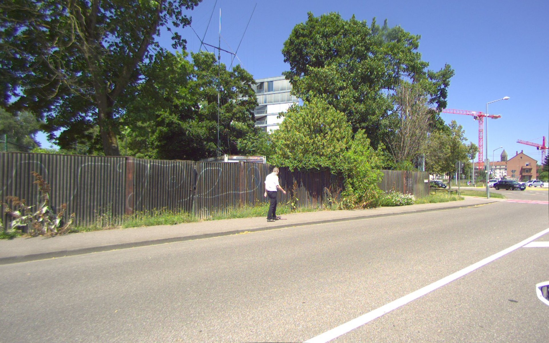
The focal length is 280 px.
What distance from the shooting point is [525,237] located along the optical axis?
23.6ft

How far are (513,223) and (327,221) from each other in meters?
6.20

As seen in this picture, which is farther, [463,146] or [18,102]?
[463,146]

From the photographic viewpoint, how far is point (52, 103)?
1398cm

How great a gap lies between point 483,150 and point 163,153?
114 ft

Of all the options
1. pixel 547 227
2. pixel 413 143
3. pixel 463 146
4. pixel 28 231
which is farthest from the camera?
pixel 463 146

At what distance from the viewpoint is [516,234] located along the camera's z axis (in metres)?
7.60

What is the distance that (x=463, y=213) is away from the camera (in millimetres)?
12369

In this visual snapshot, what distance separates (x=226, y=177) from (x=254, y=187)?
1289 mm

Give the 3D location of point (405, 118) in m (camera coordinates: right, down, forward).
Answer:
(9.78, -4.00, 21.31)

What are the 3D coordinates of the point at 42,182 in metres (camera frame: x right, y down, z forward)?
(-5.98, 0.22, 7.18)

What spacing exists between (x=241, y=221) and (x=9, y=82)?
12.4 meters

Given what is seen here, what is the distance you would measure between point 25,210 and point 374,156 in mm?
16134

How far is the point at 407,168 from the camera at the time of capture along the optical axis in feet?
61.4

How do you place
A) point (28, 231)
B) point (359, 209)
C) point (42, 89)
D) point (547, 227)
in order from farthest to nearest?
point (42, 89) → point (359, 209) → point (547, 227) → point (28, 231)

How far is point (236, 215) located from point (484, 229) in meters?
8.00

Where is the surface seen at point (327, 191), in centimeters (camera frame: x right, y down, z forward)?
(247, 82, 1379)

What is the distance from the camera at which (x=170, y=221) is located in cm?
888

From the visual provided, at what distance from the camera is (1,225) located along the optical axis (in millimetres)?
6979

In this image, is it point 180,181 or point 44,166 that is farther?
point 180,181

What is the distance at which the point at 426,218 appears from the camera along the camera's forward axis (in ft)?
35.8

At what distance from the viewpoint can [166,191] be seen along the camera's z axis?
934 cm
